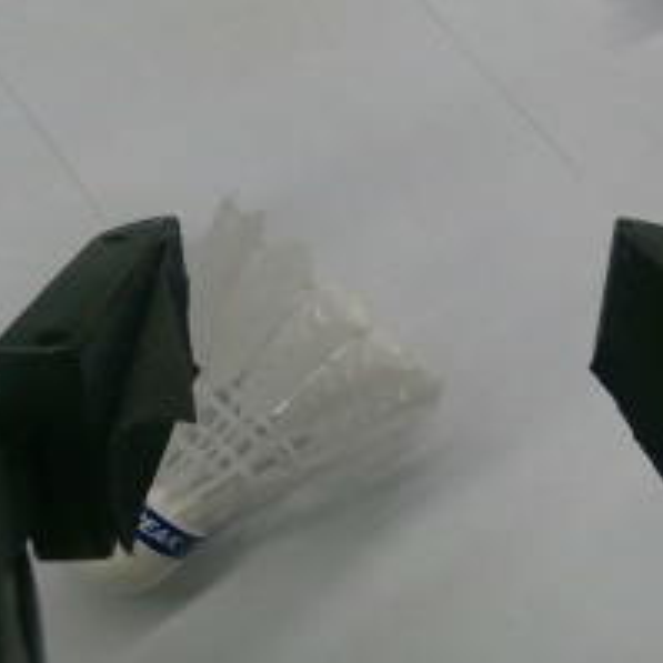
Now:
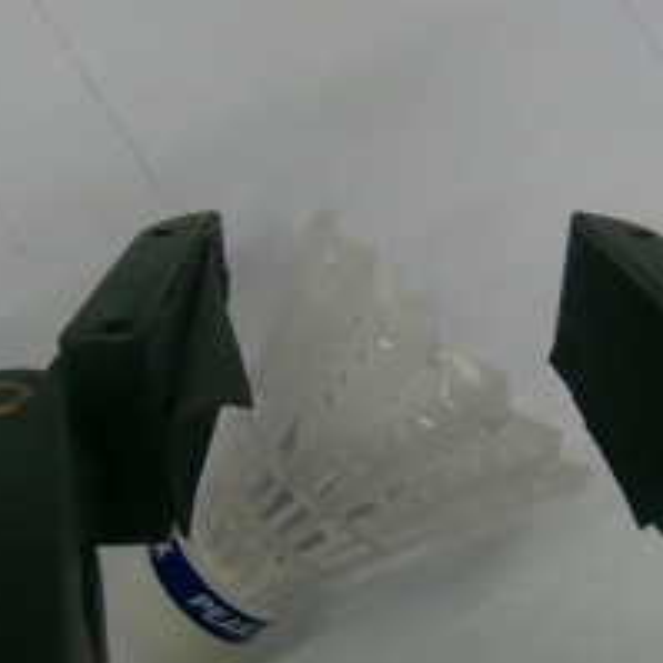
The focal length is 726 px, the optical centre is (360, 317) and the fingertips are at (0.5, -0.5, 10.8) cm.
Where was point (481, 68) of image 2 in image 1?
[364, 109]
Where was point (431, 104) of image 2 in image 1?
[324, 138]
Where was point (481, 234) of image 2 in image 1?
[370, 235]
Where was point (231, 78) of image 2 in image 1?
[158, 121]
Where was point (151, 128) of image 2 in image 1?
[91, 161]
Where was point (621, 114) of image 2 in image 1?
[478, 143]
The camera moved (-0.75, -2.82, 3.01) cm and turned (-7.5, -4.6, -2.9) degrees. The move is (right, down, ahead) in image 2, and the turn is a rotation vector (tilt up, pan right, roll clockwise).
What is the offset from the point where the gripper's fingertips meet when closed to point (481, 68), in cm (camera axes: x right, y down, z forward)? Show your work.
Same point in image 1: (364, 109)
Lens distortion: small
With the camera's turn undone = (364, 109) rotated by (7.5, 4.6, 2.9) degrees = (438, 2)
Parallax in y = 2 - 68 = -66 px
Pixels from centre = 2 - 317 = -315 px
Depth = (focal length × move down - pixels from centre × move ahead) / parallax = (726 × (-2.82) - (-315) × 3.01) / (-66) = (-2047.32 - (-948.15)) / (-66) = -1099.17 / (-66) = 16.7 cm
Right of the camera = (x - centre x) × depth / focal length = (481 - 360) × 16.7 / 726 = 2.8 cm
Down from the camera = (y - centre y) × depth / focal length = (68 - 317) × 16.7 / 726 = -5.7 cm
From the fingertips = (right, down, depth) - fingertips = (2.8, -5.7, 16.7) - (0.5, -0.5, 10.8) = (2.3, -5.2, 5.9) cm
Between the fingers? no
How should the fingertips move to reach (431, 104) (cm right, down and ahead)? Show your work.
Same point in image 1: (324, 138)
Lens distortion: small
With the camera's turn undone = (324, 138) rotated by (7.5, 4.6, 2.9) degrees = (394, 33)
Parallax in y = 33 - 104 = -71 px
Pixels from centre = 33 - 317 = -284 px
Depth = (focal length × move down - pixels from centre × move ahead) / parallax = (726 × (-2.82) - (-284) × 3.01) / (-71) = (-2047.32 - (-854.84)) / (-71) = -1192.48 / (-71) = 16.8 cm
Right of the camera = (x - centre x) × depth / focal length = (431 - 360) × 16.8 / 726 = 1.6 cm
Down from the camera = (y - centre y) × depth / focal length = (104 - 317) × 16.8 / 726 = -4.9 cm
From the fingertips = (right, down, depth) - fingertips = (1.6, -4.9, 16.8) - (0.5, -0.5, 10.8) = (1.1, -4.4, 6.0) cm
Between the fingers? no
